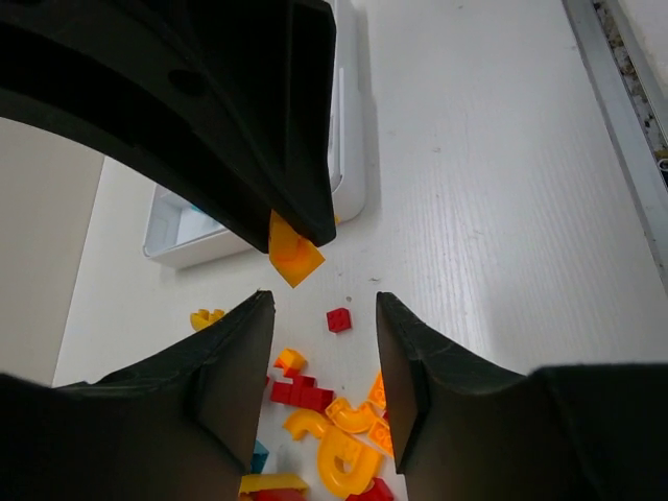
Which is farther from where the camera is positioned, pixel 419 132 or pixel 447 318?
pixel 419 132

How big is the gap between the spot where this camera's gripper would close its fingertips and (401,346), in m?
0.053

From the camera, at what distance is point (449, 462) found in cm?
6.5

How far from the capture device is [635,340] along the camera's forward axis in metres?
0.226

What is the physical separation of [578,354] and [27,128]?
756 mm

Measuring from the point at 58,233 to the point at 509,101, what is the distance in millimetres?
636

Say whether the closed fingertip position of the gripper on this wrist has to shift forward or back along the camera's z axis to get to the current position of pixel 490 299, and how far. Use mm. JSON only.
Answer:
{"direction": "forward", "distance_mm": 128}

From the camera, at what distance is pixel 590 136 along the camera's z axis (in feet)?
0.905

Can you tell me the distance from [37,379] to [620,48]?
2.390 ft

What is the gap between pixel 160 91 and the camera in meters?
0.095

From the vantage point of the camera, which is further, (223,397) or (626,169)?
(626,169)

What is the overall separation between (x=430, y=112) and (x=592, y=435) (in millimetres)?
357

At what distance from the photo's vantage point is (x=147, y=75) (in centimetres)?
9.1

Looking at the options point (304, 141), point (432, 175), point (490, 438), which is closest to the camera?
point (490, 438)

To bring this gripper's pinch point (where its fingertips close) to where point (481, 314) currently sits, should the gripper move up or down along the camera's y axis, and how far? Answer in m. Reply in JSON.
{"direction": "down", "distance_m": 0.023}

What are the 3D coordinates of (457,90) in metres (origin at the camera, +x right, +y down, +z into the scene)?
(0.103, -0.142, 0.348)

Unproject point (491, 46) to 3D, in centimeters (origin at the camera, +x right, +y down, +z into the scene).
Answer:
(13.1, -17.8, 34.4)

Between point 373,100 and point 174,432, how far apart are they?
381 millimetres

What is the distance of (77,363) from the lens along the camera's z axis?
0.540 m

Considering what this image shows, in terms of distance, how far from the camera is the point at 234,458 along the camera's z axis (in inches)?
4.21

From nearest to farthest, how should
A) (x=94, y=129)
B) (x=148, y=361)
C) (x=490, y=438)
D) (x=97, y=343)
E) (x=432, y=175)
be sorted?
1. (x=490, y=438)
2. (x=148, y=361)
3. (x=94, y=129)
4. (x=432, y=175)
5. (x=97, y=343)

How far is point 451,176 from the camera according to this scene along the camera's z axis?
324 millimetres

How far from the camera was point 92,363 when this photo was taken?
521mm

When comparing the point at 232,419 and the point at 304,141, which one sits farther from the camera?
the point at 304,141

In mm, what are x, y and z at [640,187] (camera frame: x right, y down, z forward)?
(188, -43, 250)

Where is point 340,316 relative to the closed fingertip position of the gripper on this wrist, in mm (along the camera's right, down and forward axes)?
(9, 32, 179)

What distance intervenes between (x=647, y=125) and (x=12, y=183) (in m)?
0.734
